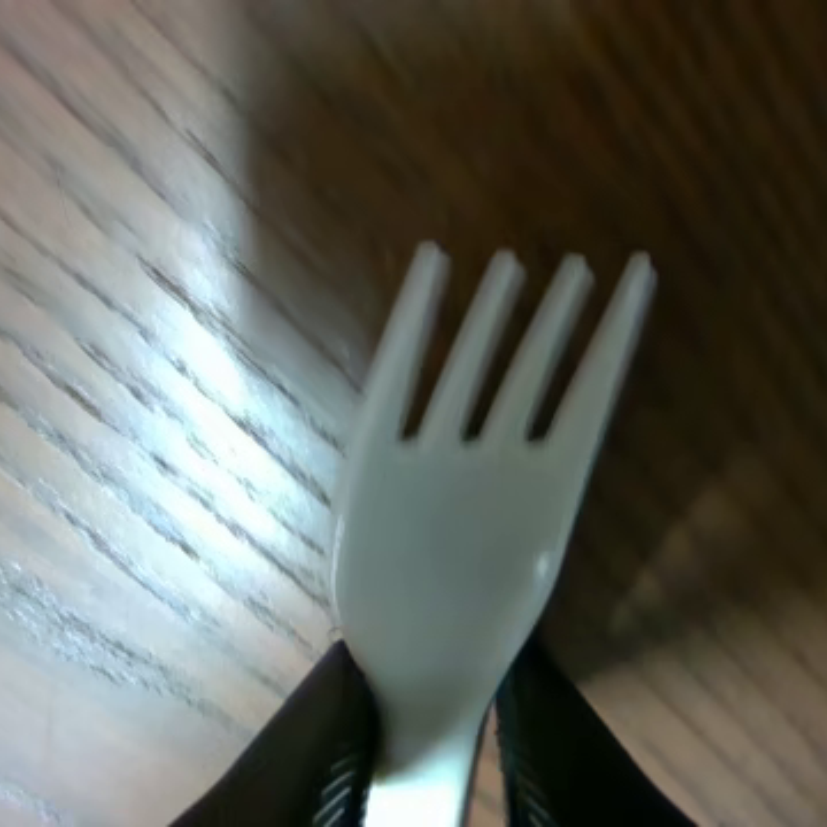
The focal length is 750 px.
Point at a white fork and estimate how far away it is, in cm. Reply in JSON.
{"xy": [455, 508], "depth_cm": 7.6}
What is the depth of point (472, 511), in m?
0.076
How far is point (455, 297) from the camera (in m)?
0.069
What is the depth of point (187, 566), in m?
0.089
